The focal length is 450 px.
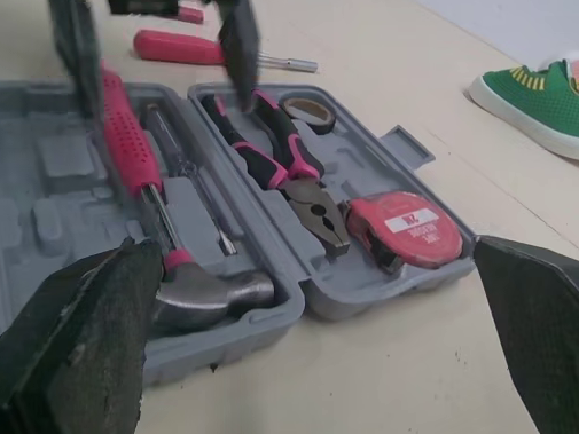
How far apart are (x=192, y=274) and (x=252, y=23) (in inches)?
4.93

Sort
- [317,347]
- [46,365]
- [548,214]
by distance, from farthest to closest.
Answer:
[548,214] > [317,347] > [46,365]

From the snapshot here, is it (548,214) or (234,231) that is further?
(548,214)

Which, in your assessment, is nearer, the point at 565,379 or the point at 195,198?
the point at 565,379

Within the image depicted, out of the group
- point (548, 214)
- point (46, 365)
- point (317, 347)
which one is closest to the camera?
point (46, 365)

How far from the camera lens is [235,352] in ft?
0.606

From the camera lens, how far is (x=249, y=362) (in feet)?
0.626

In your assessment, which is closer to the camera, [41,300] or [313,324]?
[41,300]

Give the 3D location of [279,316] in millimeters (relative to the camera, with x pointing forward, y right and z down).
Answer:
(191, -4, 42)

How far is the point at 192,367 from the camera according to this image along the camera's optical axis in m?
0.177

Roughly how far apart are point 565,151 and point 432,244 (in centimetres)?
29.4

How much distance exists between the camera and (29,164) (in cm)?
23.0

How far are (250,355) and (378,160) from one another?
0.177 meters

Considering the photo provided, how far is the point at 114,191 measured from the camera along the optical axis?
23.0 centimetres

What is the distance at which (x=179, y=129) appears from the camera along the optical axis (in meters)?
0.281

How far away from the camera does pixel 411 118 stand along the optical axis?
42.6cm

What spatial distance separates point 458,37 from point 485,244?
2.377ft

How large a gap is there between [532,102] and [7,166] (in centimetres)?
47.2

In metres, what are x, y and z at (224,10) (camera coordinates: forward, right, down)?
(0.231, -0.034, -0.107)

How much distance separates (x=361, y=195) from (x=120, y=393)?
223mm

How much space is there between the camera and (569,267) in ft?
0.237

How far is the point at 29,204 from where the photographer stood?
0.686 ft

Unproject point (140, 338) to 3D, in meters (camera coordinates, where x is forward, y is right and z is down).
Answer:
(0.084, -0.027, 0.022)
